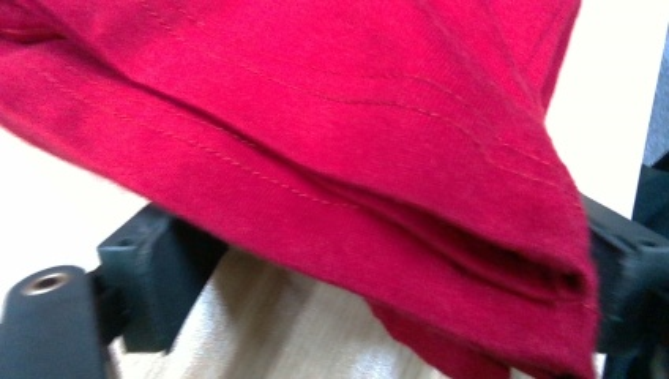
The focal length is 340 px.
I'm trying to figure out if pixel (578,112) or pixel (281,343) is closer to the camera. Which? pixel (281,343)
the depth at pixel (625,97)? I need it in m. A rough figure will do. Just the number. 0.12
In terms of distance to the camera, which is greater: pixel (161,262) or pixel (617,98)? pixel (617,98)
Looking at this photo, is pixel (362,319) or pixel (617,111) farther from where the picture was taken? pixel (617,111)
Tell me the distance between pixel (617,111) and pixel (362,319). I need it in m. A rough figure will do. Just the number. 0.12
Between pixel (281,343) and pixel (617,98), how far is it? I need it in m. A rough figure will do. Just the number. 0.14
